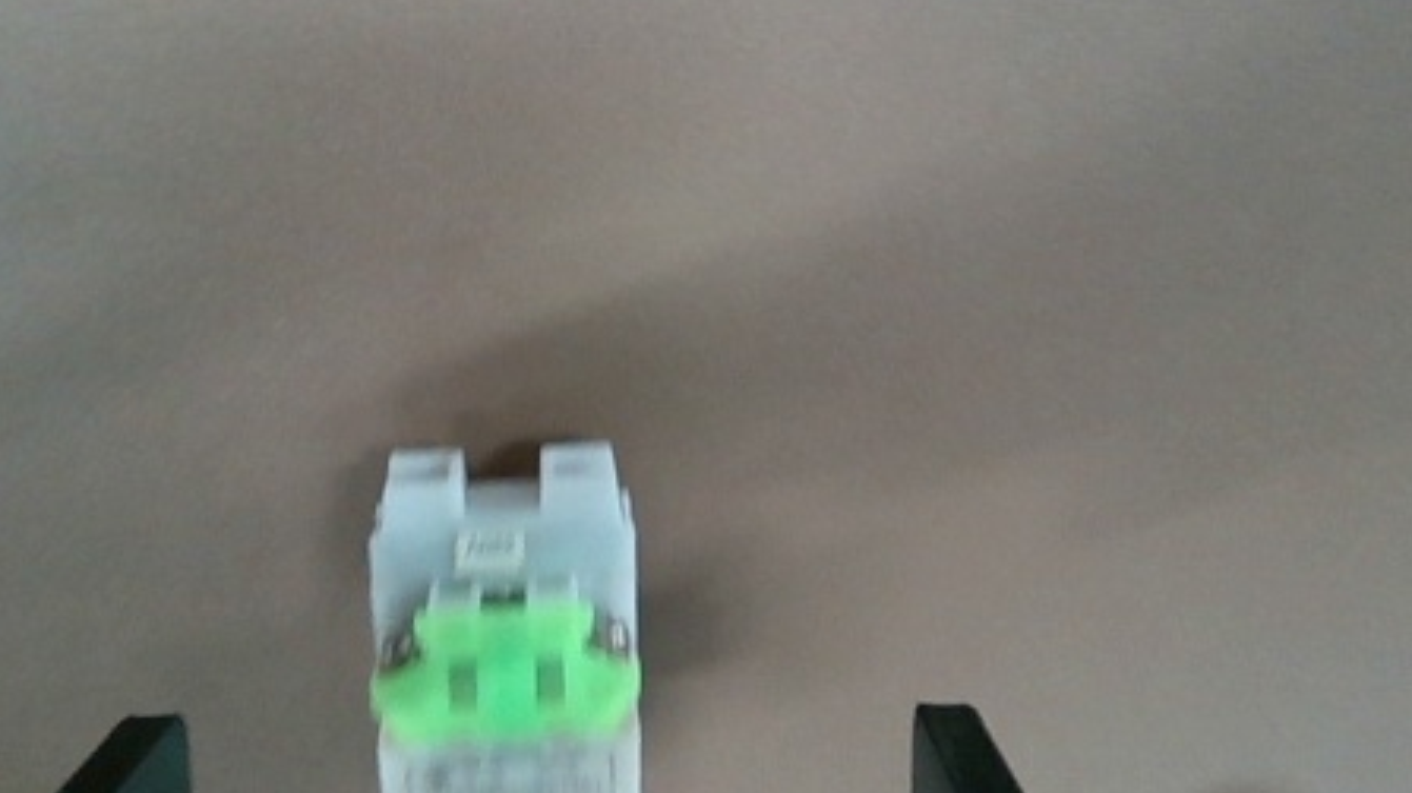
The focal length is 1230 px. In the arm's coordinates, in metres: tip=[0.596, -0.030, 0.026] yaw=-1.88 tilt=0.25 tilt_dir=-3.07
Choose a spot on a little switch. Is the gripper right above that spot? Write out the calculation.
Little switch: at (503, 721)
Going straight down, the gripper lands at: (559, 703)
Gap right in the image ~ -0.008 m
Gap up in the image ~ -0.002 m
Image right, in the arm's axes = (cos(yaw), sin(yaw)) = (cos(-1.88), sin(-1.88)) = (-0.304, -0.953)
Image up, in the arm's axes = (-sin(yaw), cos(yaw)) = (0.953, -0.304)
Move = gap right * image right + gap up * image up = -0.008 * (-0.304, -0.953) + (-0.002) * (0.953, -0.304) = (0.001, 0.008) m
Goal = tip + move = (0.596, -0.030) + (0.001, 0.008) = (0.597, -0.022) m
Length of the move = sqrt(0.001**2 + 0.008**2) = 0.008 m
Lined up (within 0.02 m)? 0.008 < 0.02, so yes
